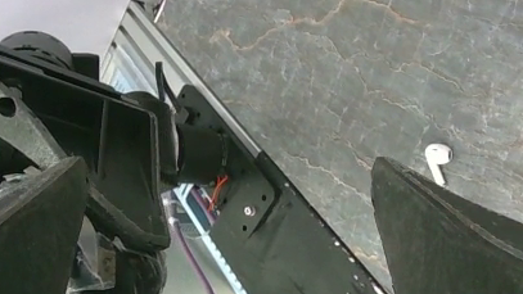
For alignment with the small white stemmed earbud, what lateral step should the arm take?
15.1 centimetres right
Advance the TCP 7.7 centimetres along its approach direction: would it remain short of the small white stemmed earbud? (Y/N)
Y
